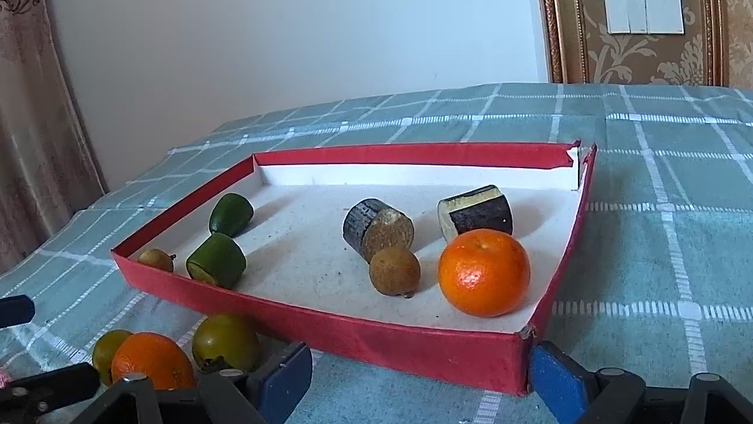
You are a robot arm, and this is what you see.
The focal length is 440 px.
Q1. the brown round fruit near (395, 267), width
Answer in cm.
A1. It measures about 2.7 centimeters.

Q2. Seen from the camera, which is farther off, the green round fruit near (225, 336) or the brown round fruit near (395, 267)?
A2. the brown round fruit

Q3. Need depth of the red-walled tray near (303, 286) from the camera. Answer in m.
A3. Maybe 0.261 meters.

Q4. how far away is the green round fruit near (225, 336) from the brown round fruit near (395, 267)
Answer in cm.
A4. The distance is about 9.3 centimeters.

